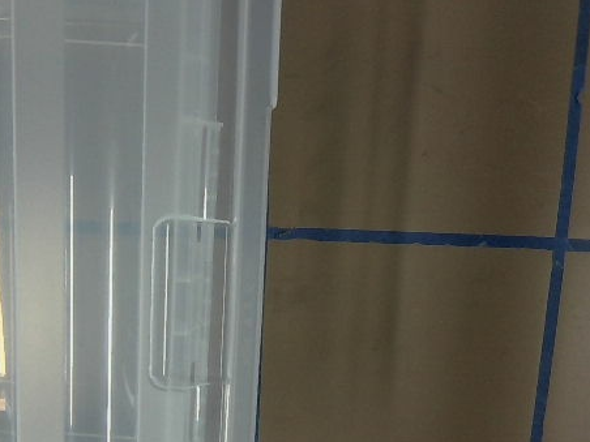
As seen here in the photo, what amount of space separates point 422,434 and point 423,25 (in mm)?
318

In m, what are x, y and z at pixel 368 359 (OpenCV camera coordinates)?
(0.059, 0.110, 0.480)

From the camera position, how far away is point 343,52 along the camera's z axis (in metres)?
0.455

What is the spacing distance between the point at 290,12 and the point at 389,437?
339 millimetres

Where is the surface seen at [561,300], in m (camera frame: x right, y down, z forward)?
(0.210, 0.063, 0.485)

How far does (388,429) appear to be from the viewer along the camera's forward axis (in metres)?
0.487

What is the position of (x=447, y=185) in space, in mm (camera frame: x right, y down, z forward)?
(115, -26, 470)

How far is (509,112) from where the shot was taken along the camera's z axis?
0.468m

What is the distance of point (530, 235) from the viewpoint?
0.478m

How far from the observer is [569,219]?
479 mm

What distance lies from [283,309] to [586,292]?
0.239 m

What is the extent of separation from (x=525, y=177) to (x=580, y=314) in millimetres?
119

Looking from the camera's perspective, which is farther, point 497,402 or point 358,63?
point 497,402

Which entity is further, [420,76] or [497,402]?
[497,402]

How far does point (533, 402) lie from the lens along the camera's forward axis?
49.3 centimetres

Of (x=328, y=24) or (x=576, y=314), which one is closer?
(x=328, y=24)

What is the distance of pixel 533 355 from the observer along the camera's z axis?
0.489m

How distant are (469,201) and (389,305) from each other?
0.100m

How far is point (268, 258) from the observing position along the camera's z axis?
46.6cm

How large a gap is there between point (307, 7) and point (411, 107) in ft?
0.347

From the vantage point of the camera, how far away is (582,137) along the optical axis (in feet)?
1.553
